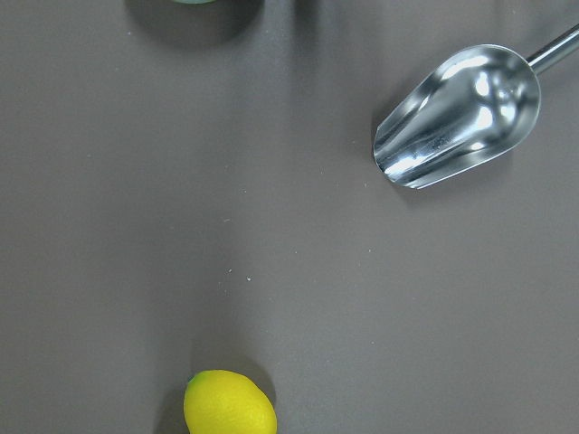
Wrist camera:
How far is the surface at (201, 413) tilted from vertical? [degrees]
69 deg
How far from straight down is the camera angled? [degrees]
1 deg
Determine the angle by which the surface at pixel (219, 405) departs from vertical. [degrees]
67 deg
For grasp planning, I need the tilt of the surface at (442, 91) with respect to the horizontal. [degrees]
11 deg
